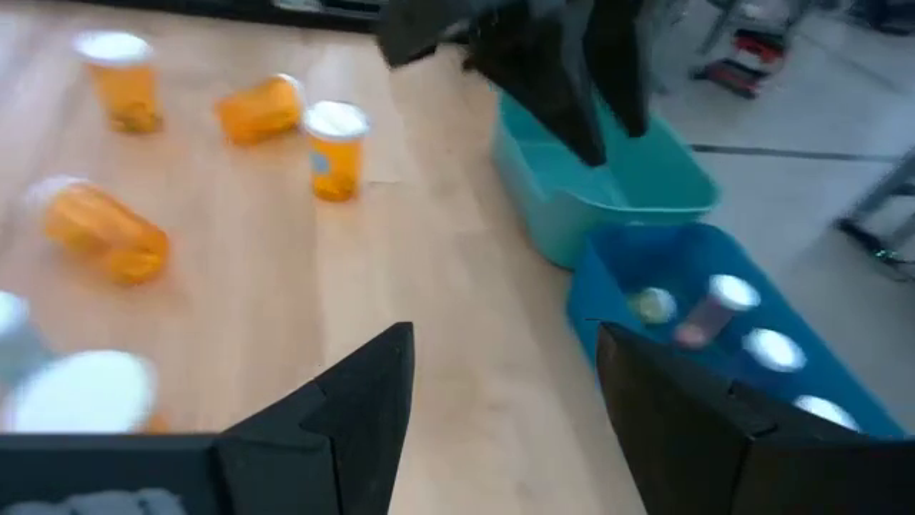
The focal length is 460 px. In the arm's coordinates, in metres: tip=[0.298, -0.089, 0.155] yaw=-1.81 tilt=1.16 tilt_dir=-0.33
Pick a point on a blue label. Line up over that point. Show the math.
Blue label: pixel (319, 162)
Where the gripper would land: below the picture
Offset right in the picture ≈ -0.095 m
Offset up in the picture ≈ 0.236 m
Picture right, in the arm's axes = (cos(yaw), sin(yaw)) = (cos(-1.81), sin(-1.81)) = (-0.237, -0.972)
Picture up, in the arm's axes = (-sin(yaw), cos(yaw)) = (0.972, -0.237)
Move = offset right * picture right + offset up * picture up = -0.095 * (-0.237, -0.972) + 0.236 * (0.972, -0.237) = (0.252, 0.036) m
New position = tip + move = (0.298, -0.089) + (0.252, 0.036) = (0.550, -0.053) m
Length of the move = sqrt(0.252^2 + 0.036^2) = 0.255 m
Already lined up (within 0.02 m)? 0.255 >= 0.02, so no
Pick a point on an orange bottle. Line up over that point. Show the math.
Orange bottle: pixel (90, 223)
Where the gripper would land: below the picture
Offset right in the picture ≈ -0.209 m
Offset up in the picture ≈ 0.144 m
Picture right, in the arm's axes = (cos(yaw), sin(yaw)) = (cos(-1.81), sin(-1.81)) = (-0.237, -0.972)
Picture up, in the arm's axes = (-sin(yaw), cos(yaw)) = (0.972, -0.237)
Move = offset right * picture right + offset up * picture up = -0.209 * (-0.237, -0.972) + 0.144 * (0.972, -0.237) = (0.190, 0.169) m
New position = tip + move = (0.298, -0.089) + (0.190, 0.169) = (0.488, 0.080) m
Length of the move = sqrt(0.190^2 + 0.169^2) = 0.254 m
Already lined up (within 0.02 m)? 0.254 >= 0.02, so no
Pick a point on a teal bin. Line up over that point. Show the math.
Teal bin: pixel (649, 188)
Where the gripper would land: below the picture
Offset right in the picture ≈ 0.193 m
Offset up in the picture ≈ 0.283 m
Picture right, in the arm's axes = (cos(yaw), sin(yaw)) = (cos(-1.81), sin(-1.81)) = (-0.237, -0.972)
Picture up, in the arm's axes = (-sin(yaw), cos(yaw)) = (0.972, -0.237)
Move = offset right * picture right + offset up * picture up = 0.193 * (-0.237, -0.972) + 0.283 * (0.972, -0.237) = (0.229, -0.255) m
New position = tip + move = (0.298, -0.089) + (0.229, -0.255) = (0.527, -0.344) m
Length of the move = sqrt(0.229^2 + (-0.255)^2) = 0.343 m
Already lined up (within 0.02 m)? 0.343 >= 0.02, so no
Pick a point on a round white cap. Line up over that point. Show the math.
Round white cap: pixel (732, 291)
Where the gripper would land: below the picture
Offset right in the picture ≈ 0.194 m
Offset up in the picture ≈ 0.136 m
Picture right, in the arm's axes = (cos(yaw), sin(yaw)) = (cos(-1.81), sin(-1.81)) = (-0.237, -0.972)
Picture up, in the arm's axes = (-sin(yaw), cos(yaw)) = (0.972, -0.237)
Move = offset right * picture right + offset up * picture up = 0.194 * (-0.237, -0.972) + 0.136 * (0.972, -0.237) = (0.086, -0.221) m
New position = tip + move = (0.298, -0.089) + (0.086, -0.221) = (0.384, -0.310) m
Length of the move = sqrt(0.086^2 + (-0.221)^2) = 0.237 m
Already lined up (within 0.02 m)? 0.237 >= 0.02, so no
